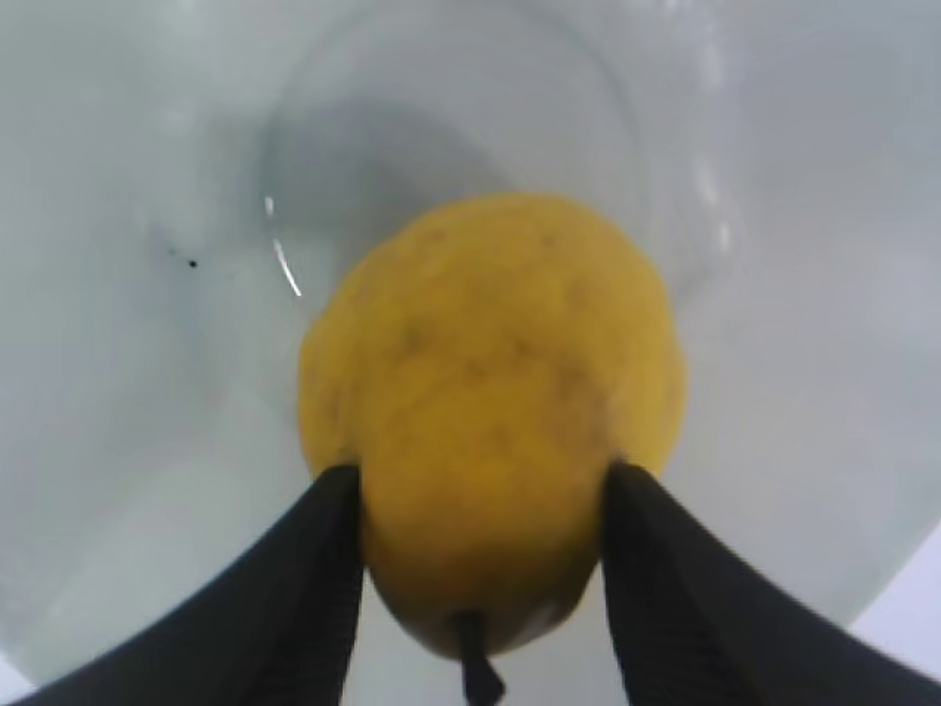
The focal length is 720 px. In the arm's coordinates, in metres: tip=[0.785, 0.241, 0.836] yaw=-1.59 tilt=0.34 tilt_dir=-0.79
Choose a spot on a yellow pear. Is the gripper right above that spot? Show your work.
Yellow pear: at (493, 427)
Going straight down, the gripper lands at: (484, 519)
Gap right in the image ≈ -0.003 m
Gap up in the image ≈ 0.021 m
Image right, in the arm's axes = (cos(yaw), sin(yaw)) = (cos(-1.59), sin(-1.59)) = (-0.019, -1.000)
Image up, in the arm's axes = (-sin(yaw), cos(yaw)) = (1.000, -0.019)
Move = gap right * image right + gap up * image up = -0.003 * (-0.019, -1.000) + 0.021 * (1.000, -0.019) = (0.021, 0.003) m
Target = tip + move = (0.785, 0.241) + (0.021, 0.003) = (0.806, 0.244) m
Length of the move = sqrt(0.021^2 + 0.003^2) = 0.021 m
Lined up (within 0.02 m)? 0.021 >= 0.02, so no
